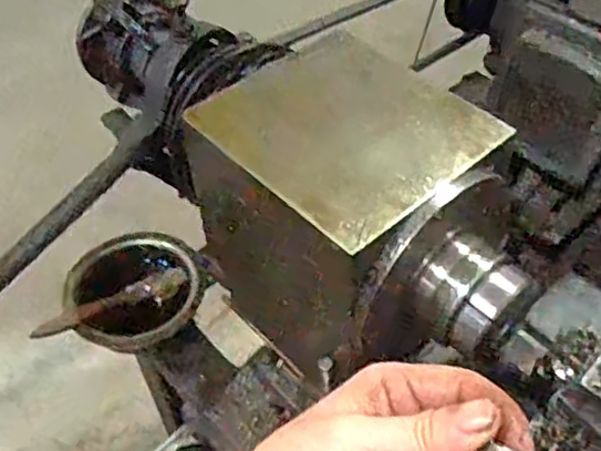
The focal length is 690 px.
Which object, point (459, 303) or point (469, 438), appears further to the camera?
point (459, 303)

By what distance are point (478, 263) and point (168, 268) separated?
0.367 metres

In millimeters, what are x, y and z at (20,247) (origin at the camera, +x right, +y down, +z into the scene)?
(-202, 16, 509)

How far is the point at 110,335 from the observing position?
67.7cm

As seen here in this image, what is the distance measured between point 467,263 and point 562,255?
265 millimetres

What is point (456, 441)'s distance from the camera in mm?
243

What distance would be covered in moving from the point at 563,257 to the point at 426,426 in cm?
46.2

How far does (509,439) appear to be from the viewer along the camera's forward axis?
0.244m

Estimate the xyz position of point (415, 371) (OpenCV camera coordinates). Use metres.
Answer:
(0.047, 0.060, 0.284)

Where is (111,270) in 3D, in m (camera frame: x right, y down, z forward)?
(-0.186, 0.044, 0.692)

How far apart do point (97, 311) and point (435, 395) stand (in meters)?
0.476

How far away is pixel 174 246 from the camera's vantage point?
28.10 inches

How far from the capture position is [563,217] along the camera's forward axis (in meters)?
0.643

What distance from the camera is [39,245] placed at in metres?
0.525

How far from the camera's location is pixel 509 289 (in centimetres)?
42.6

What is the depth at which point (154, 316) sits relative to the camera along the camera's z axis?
27.45 inches

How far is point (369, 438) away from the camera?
0.825 ft

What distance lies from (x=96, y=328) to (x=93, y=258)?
69 millimetres

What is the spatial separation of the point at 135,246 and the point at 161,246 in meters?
0.025
